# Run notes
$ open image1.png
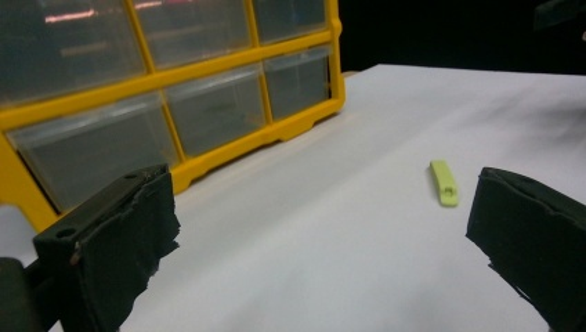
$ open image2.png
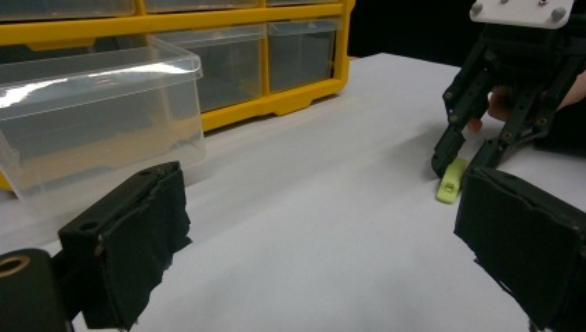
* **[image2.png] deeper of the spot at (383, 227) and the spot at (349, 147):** spot at (349, 147)
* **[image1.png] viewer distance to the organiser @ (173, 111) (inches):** 12
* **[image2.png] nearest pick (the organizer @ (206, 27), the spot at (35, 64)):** spot at (35, 64)
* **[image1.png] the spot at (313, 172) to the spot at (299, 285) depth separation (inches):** 5
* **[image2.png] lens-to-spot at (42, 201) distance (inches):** 7
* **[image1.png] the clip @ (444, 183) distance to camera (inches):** 10
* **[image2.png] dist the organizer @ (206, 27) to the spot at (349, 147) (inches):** 7
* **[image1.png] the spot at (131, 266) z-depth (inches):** 3
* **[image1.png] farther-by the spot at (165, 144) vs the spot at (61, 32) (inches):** 3
